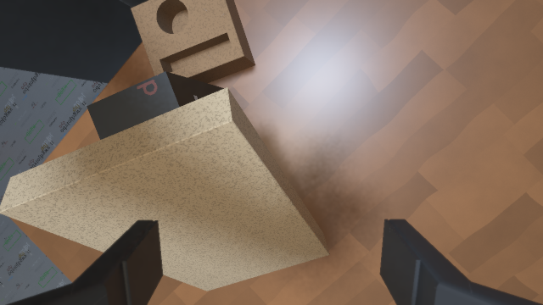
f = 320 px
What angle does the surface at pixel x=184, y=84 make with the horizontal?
90 degrees.
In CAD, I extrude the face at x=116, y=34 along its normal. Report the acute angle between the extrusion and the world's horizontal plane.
0 degrees.
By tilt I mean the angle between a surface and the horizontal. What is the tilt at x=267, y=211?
49 degrees.
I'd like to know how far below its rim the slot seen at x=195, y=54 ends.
22 millimetres.
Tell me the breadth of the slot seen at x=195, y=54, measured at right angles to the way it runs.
15 millimetres.
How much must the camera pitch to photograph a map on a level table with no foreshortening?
11 degrees.
